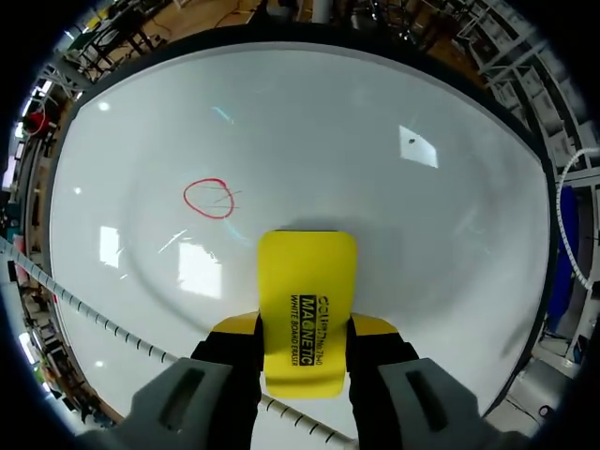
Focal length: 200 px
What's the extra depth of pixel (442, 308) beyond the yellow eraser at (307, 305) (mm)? That's about 39 mm.
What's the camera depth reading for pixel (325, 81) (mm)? Somewhere near 122 mm.
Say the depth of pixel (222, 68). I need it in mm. The depth is 119 mm.
